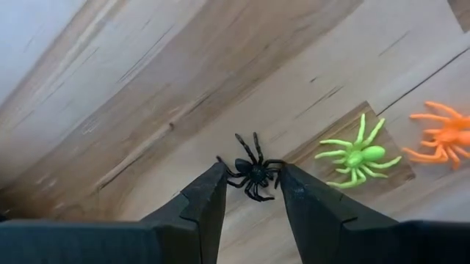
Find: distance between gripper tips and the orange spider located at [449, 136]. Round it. ~3 inches.
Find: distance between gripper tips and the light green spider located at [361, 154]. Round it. ~2 inches.
